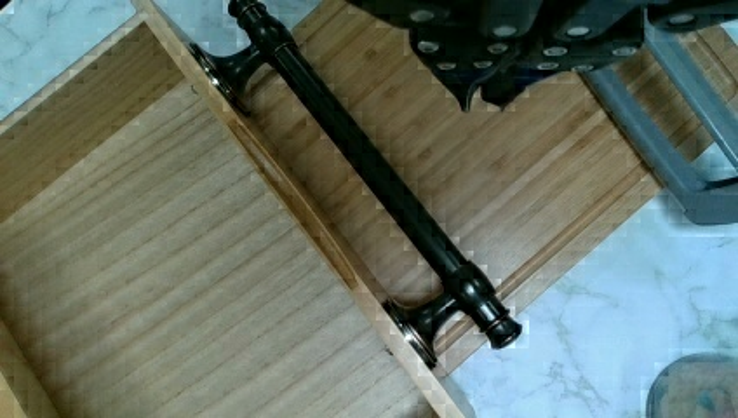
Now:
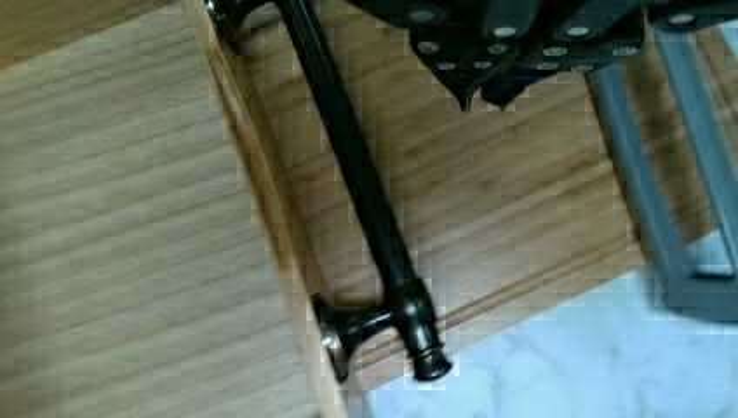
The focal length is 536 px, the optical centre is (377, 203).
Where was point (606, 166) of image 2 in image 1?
[600, 114]
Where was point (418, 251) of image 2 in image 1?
[459, 237]
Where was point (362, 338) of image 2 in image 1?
[434, 327]
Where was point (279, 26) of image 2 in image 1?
[275, 79]
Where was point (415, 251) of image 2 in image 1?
[456, 238]
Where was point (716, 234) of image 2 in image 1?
[714, 146]
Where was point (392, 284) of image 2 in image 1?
[448, 273]
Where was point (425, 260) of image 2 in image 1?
[467, 244]
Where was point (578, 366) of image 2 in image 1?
[629, 295]
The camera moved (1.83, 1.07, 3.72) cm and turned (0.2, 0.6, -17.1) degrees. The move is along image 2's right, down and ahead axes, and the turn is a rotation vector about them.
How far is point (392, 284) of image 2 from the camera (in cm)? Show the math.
Match in image 1: (448, 273)
Lens distortion: small
With the camera's turn undone = (448, 273) rotated by (-0.2, -0.6, 17.1) degrees = (418, 292)
Disparity in x = 418 - 392 = 26 px
Pixels from centre = 418 - 377 = 41 px
Depth = (focal length * move right - pixels from centre * move ahead) / disparity = (536 * 1.83 - 41 * 3.72) / 26 = (980.88 - 152.52) / 26 = 828.36 / 26 = 31.9 cm
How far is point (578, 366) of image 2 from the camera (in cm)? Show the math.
Match in image 1: (629, 295)
Lens distortion: small
With the camera's turn undone = (629, 295) rotated by (-0.2, -0.6, 17.1) degrees = (584, 365)
Disparity in x = 584 - 578 = 6 px, too small to triangulate
Estimated depth ~ 36.8 cm
